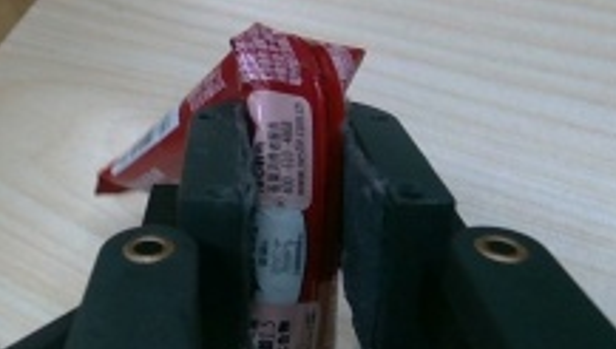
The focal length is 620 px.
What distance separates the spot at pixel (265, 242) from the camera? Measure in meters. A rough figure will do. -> 0.08 m
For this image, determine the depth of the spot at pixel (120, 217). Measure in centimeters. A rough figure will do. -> 16 cm
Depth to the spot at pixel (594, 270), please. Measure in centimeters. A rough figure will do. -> 15 cm
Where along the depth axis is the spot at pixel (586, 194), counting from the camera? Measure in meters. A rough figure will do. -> 0.16 m
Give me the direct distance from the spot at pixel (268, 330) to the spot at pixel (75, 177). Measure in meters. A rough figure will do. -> 0.10 m
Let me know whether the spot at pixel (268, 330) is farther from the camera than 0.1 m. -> no
